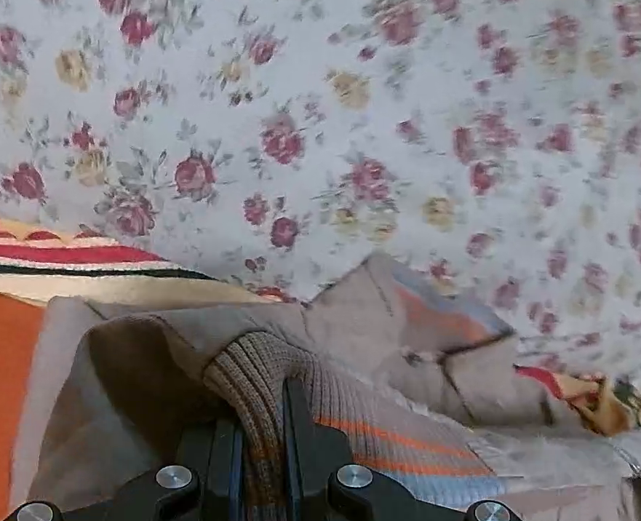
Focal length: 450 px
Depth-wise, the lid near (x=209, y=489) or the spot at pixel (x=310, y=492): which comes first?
I can't tell, because I don't see any lid.
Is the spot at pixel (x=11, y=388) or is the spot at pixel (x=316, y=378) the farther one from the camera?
The spot at pixel (x=11, y=388).
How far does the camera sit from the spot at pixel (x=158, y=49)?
24.0 centimeters.
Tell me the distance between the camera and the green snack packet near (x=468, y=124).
I can't tell, because I don't see any green snack packet.
